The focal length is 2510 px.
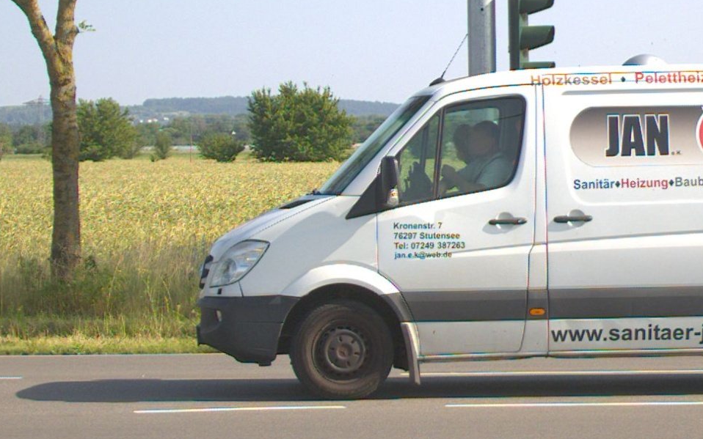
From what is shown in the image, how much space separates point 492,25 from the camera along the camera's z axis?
2446cm

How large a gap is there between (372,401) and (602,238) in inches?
75.4

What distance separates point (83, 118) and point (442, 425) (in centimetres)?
1849

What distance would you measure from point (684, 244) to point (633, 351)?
31.7 inches

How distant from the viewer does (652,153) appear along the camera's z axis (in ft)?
56.3

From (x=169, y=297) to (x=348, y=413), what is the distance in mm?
16882

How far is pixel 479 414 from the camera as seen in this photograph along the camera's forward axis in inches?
629

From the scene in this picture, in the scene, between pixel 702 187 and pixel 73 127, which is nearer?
pixel 702 187

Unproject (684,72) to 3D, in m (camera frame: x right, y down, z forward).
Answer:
(2.29, -1.01, 17.23)

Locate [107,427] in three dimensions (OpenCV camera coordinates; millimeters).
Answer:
(-1467, 1248, 15252)

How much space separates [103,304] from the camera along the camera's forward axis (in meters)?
32.8

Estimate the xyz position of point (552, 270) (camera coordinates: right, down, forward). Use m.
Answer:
(1.37, 0.34, 17.11)

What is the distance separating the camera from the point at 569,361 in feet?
56.3

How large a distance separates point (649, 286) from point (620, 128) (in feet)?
3.60

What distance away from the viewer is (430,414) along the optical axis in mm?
16054

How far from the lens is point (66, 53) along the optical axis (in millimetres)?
32904

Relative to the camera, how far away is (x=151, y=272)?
109 feet

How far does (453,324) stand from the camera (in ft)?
56.1

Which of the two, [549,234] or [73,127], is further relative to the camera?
[73,127]

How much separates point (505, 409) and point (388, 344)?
110 centimetres
